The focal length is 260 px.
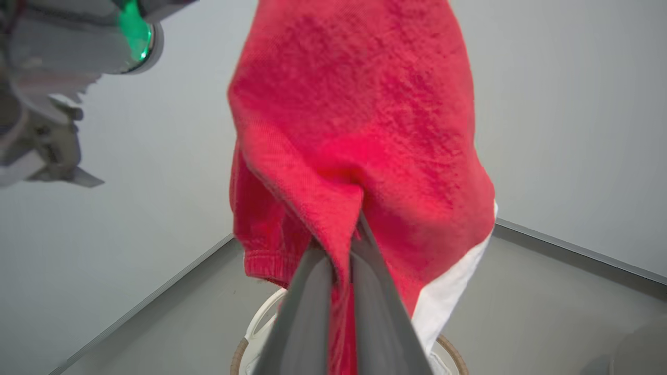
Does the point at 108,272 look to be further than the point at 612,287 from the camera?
No

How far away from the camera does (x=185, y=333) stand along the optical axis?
1.756 ft

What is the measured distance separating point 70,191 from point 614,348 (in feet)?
3.196

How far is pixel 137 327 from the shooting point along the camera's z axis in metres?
0.550

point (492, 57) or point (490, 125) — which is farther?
point (490, 125)

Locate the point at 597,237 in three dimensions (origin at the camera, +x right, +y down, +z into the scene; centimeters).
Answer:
(53.6, 10.2, 49.6)

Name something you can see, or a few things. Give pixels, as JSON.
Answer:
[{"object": "basket", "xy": [240, 354]}]

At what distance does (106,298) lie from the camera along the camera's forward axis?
1.516ft

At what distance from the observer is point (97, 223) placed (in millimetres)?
411

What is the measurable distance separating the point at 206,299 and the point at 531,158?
2.516ft

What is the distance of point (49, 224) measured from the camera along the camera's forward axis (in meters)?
0.361

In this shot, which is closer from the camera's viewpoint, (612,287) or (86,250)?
(86,250)

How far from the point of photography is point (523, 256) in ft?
2.017

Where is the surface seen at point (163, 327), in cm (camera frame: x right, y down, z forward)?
(-37.2, 30.9, 54.6)

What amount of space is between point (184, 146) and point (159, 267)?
0.264m

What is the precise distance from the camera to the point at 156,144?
0.443 metres

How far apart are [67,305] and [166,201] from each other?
0.234 m

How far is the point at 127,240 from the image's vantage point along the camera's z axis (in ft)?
1.502
